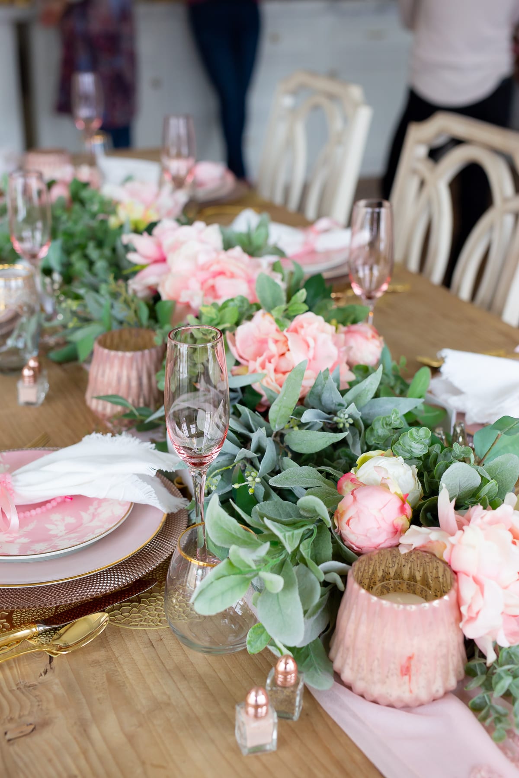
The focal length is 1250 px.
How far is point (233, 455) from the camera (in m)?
1.094
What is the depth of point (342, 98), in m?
2.399
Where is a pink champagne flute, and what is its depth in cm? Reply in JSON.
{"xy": [197, 405], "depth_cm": 98.7}
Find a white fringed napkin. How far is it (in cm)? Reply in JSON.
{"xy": [296, 237], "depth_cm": 183.6}
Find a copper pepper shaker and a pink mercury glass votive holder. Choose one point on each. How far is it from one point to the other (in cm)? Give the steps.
Copper pepper shaker: pixel (256, 723), depth ≈ 89.3 cm
Pink mercury glass votive holder: pixel (398, 629), depth ≈ 88.3 cm
Difference across the image ≈ 12.3 cm
Depth difference = 89.3 - 88.3 = 1.0 cm
Distance = √(difference across the image² + depth difference²) = √(12.3² + 1.0²) = 12.3 cm
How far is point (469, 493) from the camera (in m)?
0.994
